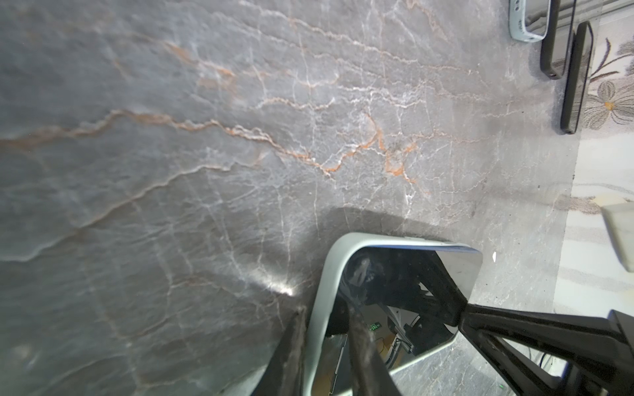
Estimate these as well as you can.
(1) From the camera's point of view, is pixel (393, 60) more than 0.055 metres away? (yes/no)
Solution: Yes.
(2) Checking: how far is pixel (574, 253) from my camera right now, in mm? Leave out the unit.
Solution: 531
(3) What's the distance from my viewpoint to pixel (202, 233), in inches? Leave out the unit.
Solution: 2.9
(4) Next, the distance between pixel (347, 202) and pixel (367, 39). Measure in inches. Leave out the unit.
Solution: 2.9
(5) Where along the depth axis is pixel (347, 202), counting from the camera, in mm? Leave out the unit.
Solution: 108
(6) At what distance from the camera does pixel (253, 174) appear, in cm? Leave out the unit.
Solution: 8.0
